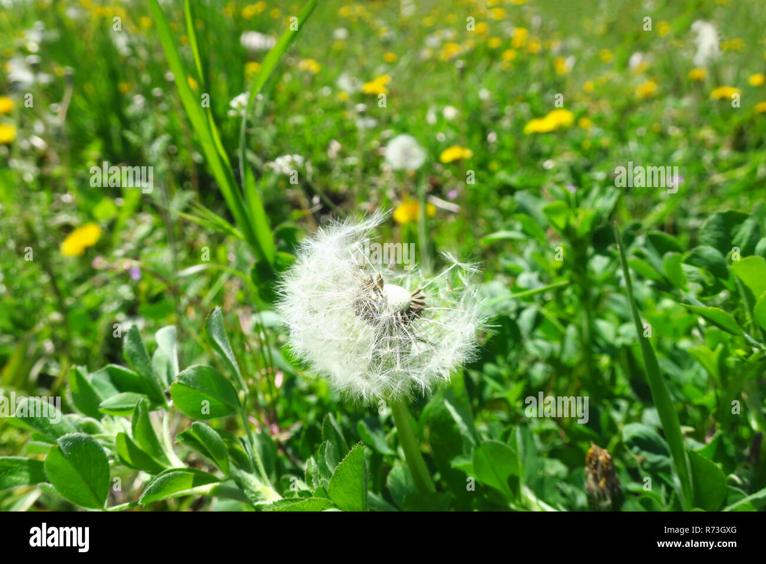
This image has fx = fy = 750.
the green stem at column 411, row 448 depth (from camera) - 0.184 metres
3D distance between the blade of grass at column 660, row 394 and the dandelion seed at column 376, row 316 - 0.068 metres
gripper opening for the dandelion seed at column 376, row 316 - 0.044 metres
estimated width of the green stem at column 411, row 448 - 0.004 metres
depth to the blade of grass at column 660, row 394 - 0.174 metres
